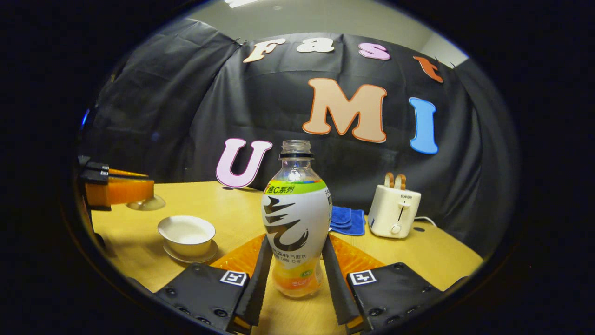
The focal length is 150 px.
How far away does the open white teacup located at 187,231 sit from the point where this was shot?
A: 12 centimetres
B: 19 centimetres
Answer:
B: 19 centimetres
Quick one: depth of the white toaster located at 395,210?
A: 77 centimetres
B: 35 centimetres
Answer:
B: 35 centimetres
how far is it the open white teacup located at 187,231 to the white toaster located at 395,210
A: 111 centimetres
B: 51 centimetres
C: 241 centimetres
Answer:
B: 51 centimetres
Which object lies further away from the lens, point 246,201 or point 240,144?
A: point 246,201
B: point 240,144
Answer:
B: point 240,144
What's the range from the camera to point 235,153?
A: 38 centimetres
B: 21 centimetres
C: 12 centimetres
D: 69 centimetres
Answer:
D: 69 centimetres
